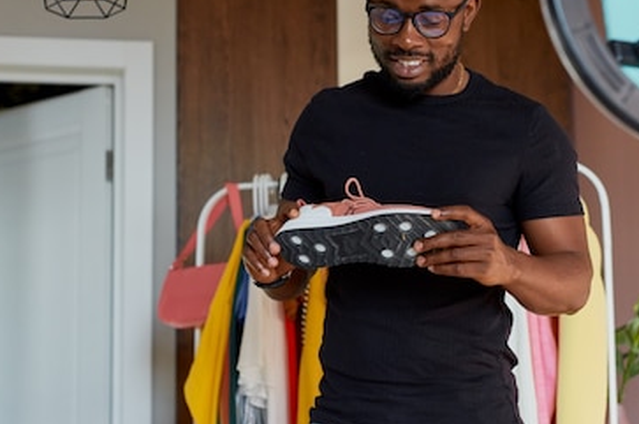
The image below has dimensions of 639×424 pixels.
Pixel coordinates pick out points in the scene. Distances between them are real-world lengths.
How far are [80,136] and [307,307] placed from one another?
1.71 m

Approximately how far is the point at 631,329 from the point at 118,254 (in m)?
1.68

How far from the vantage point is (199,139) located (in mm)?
4441

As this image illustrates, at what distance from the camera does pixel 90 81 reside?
447 cm

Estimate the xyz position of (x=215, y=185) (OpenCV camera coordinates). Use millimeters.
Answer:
(-324, -83, 4412)

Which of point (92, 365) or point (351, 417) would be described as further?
point (92, 365)

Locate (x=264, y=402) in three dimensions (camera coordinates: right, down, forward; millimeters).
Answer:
(-126, 438, 3268)

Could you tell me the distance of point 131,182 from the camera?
434 cm

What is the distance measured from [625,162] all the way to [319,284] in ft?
4.90

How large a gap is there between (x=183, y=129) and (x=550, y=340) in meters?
1.74

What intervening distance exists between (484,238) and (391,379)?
22 cm

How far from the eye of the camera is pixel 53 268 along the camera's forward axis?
15.6 feet

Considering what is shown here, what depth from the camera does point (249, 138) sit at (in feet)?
14.7

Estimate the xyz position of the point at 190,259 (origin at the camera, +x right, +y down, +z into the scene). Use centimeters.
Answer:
(-40, 15, 439)

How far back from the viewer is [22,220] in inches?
195

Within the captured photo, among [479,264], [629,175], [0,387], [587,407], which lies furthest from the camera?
[0,387]

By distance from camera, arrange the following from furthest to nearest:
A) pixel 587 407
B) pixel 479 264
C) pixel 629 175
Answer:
pixel 629 175 → pixel 587 407 → pixel 479 264

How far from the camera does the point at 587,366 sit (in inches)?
119

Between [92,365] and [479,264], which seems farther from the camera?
[92,365]

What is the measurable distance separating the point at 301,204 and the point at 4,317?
3.50 m

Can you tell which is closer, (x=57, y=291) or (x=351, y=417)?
(x=351, y=417)

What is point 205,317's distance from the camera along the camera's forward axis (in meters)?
3.56

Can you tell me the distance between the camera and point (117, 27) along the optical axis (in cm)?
437
